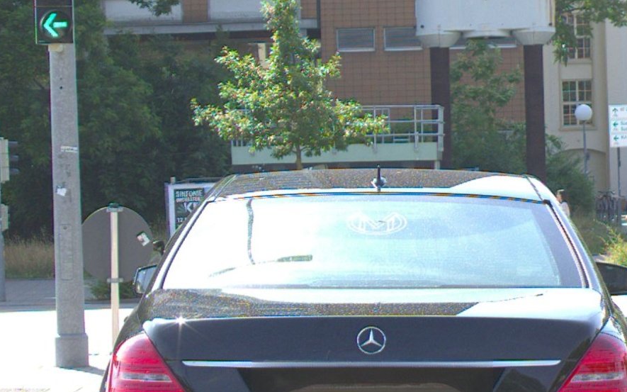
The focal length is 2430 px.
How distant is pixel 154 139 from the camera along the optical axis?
208 feet

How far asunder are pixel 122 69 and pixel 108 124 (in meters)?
2.29

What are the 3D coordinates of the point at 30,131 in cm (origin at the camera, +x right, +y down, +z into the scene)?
(-665, -151, 5752)

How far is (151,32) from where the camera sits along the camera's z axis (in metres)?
67.8

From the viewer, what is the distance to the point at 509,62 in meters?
70.6

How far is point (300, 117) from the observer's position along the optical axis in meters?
46.4

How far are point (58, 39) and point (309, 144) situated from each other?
1282 cm

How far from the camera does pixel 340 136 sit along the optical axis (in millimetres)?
45544

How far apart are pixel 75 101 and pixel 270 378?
53598 millimetres

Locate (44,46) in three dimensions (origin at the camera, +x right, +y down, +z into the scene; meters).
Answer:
(-6.21, -3.45, 56.67)

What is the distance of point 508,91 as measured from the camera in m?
70.9

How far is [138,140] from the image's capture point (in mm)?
59331

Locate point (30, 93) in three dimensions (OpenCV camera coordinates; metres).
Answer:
(-6.63, -2.41, 57.46)

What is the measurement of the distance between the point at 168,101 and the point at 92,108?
201 cm

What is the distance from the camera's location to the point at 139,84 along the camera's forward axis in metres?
58.3

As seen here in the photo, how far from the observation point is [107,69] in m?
59.8
